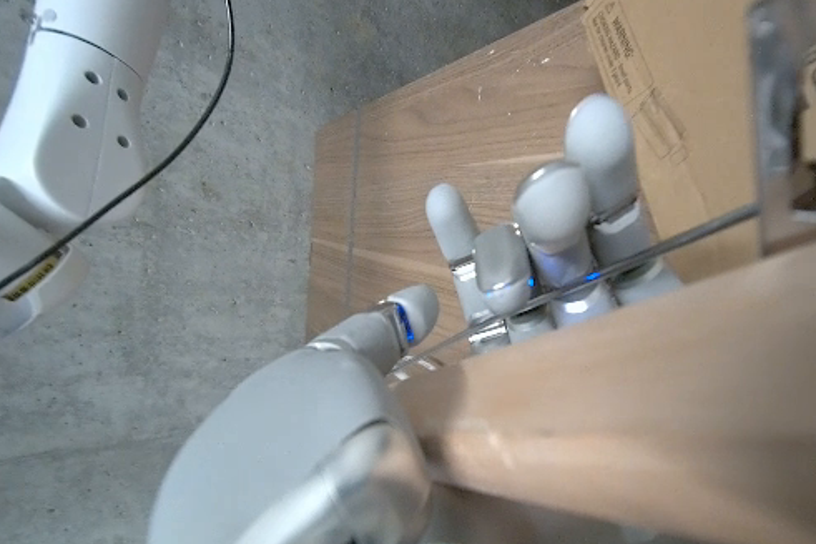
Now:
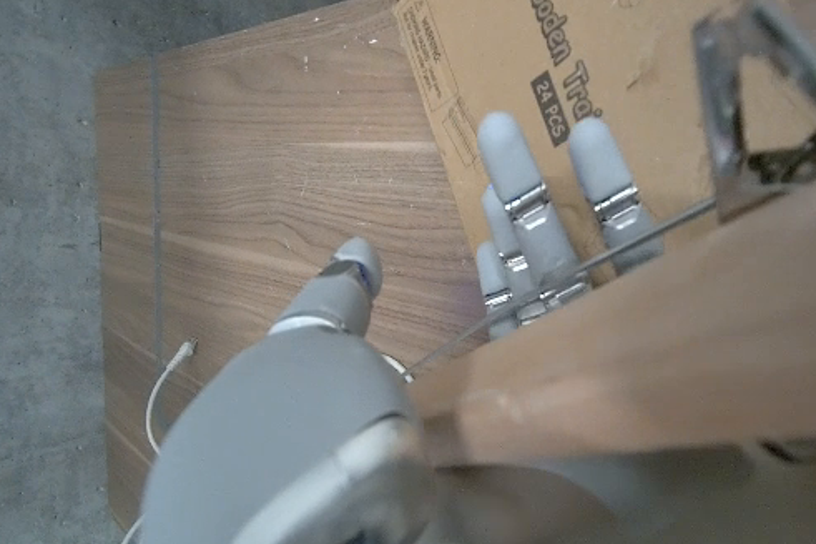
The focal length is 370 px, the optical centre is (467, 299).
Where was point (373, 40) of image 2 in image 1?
[545, 60]
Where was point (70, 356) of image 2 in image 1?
[285, 345]
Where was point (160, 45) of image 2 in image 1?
[359, 102]
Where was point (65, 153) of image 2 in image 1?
[295, 191]
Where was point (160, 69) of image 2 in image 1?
[362, 118]
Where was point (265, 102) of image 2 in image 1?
[442, 132]
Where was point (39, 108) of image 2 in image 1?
[283, 159]
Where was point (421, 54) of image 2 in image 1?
[610, 53]
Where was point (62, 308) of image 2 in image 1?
[283, 307]
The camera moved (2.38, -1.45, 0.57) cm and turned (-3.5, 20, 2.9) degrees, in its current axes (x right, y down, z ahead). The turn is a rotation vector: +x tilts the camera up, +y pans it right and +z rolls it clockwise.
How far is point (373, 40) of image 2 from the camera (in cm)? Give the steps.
In image 1: (545, 60)
Lens distortion: small, but non-square pixels can throw off triangulation
Depth ≈ 30.1 cm
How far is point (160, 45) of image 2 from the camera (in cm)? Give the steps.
In image 1: (359, 102)
Lens distortion: small, but non-square pixels can throw off triangulation
Depth ≈ 67.2 cm
